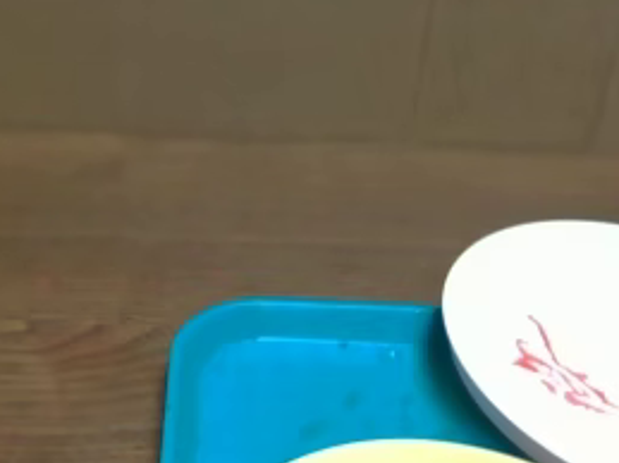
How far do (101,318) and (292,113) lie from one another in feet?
0.918

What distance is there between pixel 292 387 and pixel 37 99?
0.354 meters

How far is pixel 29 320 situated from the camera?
15.13 inches

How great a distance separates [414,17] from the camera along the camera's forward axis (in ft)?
1.953

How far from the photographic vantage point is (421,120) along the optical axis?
63.4 cm

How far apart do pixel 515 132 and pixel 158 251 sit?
0.327m

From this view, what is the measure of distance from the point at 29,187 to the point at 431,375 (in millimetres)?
294

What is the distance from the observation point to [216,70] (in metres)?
0.595

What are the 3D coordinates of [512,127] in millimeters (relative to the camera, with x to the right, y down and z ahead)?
(156, -82, 646)

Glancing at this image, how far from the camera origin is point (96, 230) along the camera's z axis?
1.534ft

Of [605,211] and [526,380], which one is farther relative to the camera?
[605,211]

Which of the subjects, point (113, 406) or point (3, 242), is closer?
point (113, 406)

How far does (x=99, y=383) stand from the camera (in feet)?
1.150

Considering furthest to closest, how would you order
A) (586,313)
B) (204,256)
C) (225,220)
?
(225,220), (204,256), (586,313)

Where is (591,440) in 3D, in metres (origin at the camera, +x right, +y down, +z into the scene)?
(0.115, 0.087, 0.344)

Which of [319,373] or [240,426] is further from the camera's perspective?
[319,373]

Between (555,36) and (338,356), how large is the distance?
0.351 m

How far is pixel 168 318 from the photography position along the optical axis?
1.316ft

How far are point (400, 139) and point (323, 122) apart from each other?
0.208 feet

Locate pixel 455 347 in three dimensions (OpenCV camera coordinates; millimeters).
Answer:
(61, 50, 350)

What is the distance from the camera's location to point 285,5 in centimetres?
57.8

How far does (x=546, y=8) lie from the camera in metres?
0.603

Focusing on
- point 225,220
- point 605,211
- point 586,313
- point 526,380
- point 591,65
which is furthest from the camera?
point 591,65
